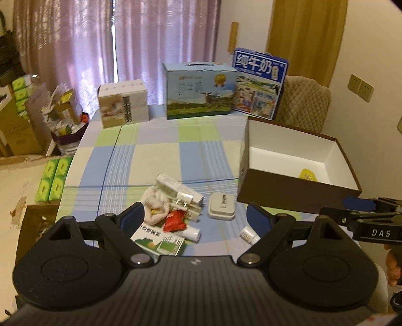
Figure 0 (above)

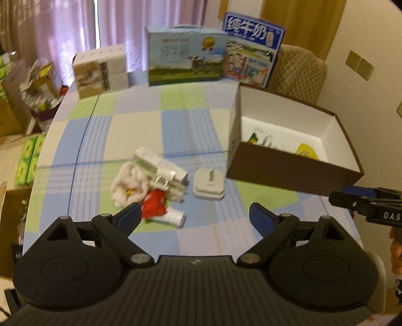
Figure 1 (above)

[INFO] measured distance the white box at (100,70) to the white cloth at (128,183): 0.413m
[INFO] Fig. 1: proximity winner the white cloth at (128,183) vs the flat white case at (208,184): the white cloth
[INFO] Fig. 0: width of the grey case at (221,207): 0.062m
